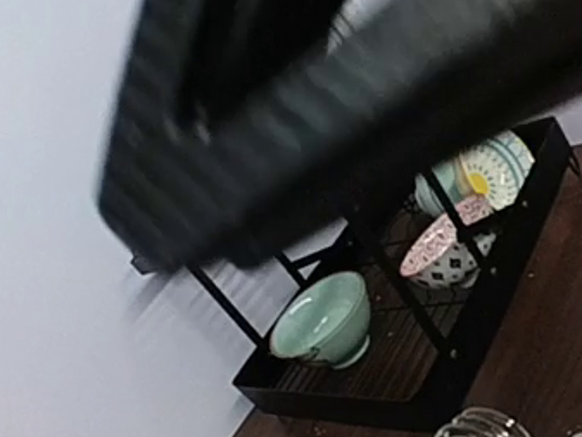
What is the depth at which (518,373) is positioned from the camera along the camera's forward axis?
45.2 centimetres

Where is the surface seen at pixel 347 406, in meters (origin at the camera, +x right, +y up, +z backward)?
(0.047, -0.166, -0.493)

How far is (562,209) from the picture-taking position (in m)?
0.60

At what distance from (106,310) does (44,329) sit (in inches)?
2.99

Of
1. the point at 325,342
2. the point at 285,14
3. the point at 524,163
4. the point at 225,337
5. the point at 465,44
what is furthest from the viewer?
the point at 225,337

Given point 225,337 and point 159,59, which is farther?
point 225,337

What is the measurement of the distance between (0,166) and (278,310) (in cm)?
38.0

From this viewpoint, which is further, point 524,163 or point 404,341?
point 524,163

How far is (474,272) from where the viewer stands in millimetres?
530

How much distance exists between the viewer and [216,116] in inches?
2.61

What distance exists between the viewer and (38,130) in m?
0.62

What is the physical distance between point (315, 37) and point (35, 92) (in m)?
0.63

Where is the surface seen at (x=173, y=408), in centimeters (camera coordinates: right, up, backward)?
(-14.3, -21.9, -65.3)

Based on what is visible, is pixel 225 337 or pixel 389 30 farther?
pixel 225 337

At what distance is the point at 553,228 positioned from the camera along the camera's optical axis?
58.6 centimetres

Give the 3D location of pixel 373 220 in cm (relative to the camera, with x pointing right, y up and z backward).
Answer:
(11.8, -0.2, -82.3)

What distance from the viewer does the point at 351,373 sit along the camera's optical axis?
600 mm

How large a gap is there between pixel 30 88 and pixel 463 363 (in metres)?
0.55

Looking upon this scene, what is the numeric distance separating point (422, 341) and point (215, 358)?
26.4cm

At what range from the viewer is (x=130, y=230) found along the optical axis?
6.5cm

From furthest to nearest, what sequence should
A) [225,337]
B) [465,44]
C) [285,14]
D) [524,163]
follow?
1. [225,337]
2. [524,163]
3. [285,14]
4. [465,44]

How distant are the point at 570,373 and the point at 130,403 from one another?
1.535 ft

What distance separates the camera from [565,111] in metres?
0.71
